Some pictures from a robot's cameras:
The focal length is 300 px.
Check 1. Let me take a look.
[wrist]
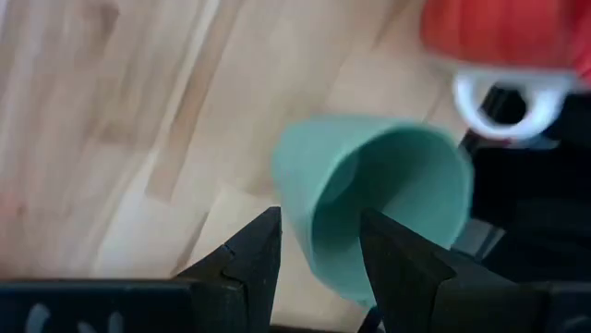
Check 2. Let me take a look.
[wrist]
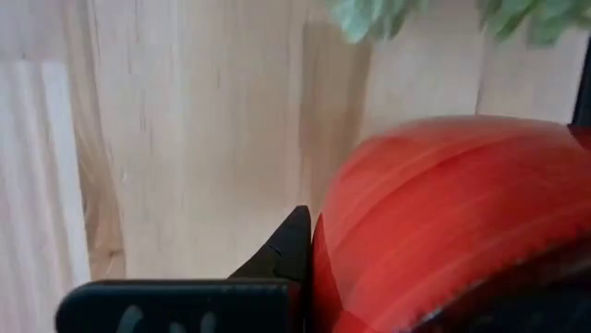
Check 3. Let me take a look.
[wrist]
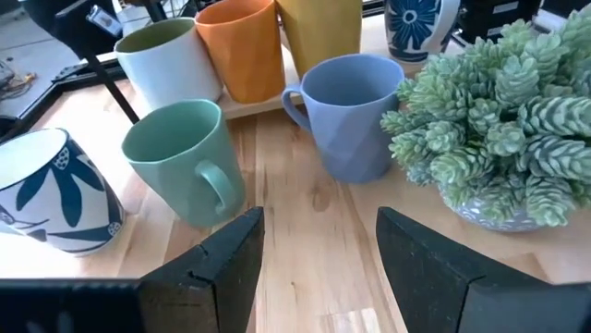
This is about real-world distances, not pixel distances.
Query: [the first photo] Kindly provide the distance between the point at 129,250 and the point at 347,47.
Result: 8 inches
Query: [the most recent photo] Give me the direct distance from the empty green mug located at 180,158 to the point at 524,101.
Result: 9 inches
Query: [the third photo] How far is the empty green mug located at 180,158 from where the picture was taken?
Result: 9 inches
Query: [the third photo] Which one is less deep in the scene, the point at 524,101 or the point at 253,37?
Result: the point at 524,101
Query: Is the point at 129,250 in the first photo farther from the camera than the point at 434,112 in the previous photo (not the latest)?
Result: yes
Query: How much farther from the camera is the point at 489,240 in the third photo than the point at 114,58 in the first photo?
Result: 3 inches
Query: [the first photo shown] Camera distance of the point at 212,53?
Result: 7 inches
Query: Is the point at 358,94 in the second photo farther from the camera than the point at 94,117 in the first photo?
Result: no
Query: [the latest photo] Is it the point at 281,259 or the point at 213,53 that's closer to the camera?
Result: the point at 281,259
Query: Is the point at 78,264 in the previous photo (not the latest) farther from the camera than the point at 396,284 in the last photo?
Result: yes
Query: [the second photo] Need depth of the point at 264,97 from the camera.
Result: 5 inches
